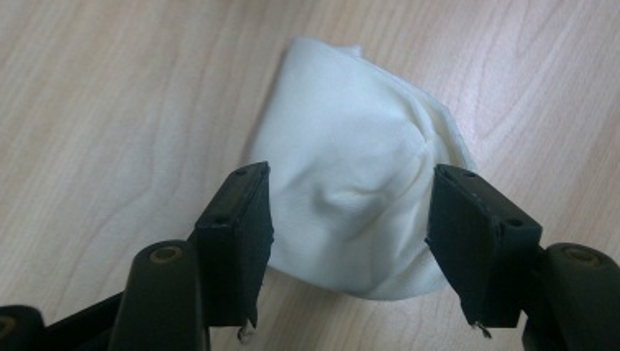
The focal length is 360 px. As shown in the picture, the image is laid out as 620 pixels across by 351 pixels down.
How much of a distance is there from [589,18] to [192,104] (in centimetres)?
17.6

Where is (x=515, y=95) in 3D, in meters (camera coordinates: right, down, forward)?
(0.089, -0.034, 0.151)

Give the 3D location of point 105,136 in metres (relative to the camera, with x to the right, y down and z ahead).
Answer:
(-0.087, -0.016, 0.152)

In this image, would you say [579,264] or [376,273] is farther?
[376,273]

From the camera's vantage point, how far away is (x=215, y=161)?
15.2 centimetres

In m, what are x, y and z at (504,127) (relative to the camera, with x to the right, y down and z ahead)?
(0.084, -0.021, 0.151)

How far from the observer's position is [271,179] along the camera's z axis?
139 millimetres

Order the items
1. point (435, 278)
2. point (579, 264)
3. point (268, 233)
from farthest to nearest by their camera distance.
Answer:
point (435, 278)
point (268, 233)
point (579, 264)

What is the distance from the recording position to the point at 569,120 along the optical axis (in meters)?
0.15

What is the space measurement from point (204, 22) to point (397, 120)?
92 millimetres

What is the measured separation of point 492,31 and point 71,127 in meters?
0.18

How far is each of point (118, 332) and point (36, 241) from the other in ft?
0.43

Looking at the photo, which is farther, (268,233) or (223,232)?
(268,233)

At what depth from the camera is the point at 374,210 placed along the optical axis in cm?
13.8

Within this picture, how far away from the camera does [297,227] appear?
13.9 centimetres

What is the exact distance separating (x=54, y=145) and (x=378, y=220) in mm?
139

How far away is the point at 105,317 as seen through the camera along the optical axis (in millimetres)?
67

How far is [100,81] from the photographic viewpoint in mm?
153

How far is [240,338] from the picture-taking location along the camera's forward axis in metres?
0.15

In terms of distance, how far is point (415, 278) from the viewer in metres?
0.13

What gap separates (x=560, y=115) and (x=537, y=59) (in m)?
0.03

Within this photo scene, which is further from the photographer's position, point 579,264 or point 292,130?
point 292,130

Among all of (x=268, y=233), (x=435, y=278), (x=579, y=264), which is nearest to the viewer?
(x=579, y=264)
